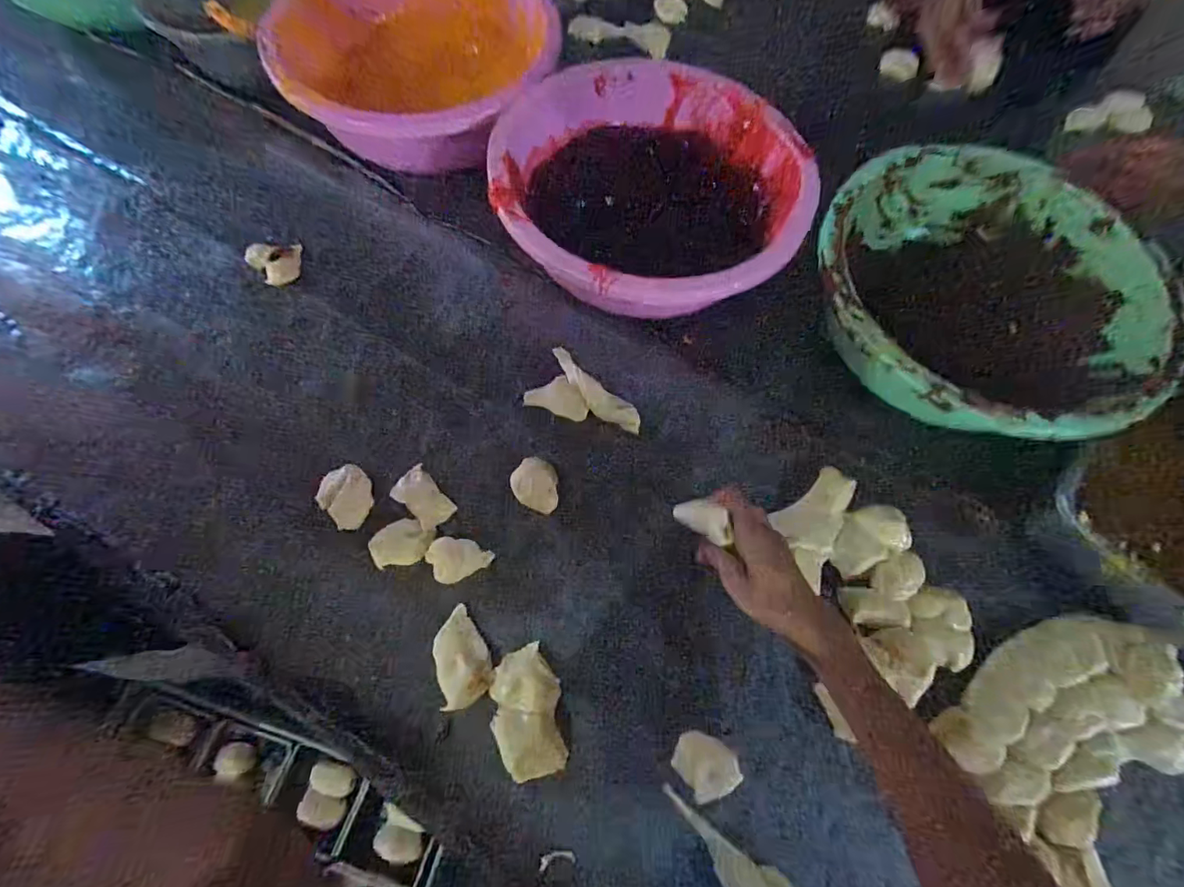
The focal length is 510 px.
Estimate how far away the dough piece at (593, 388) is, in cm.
58.0
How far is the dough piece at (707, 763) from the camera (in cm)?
44.5
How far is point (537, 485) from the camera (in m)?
0.523
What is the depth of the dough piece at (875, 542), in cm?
52.7
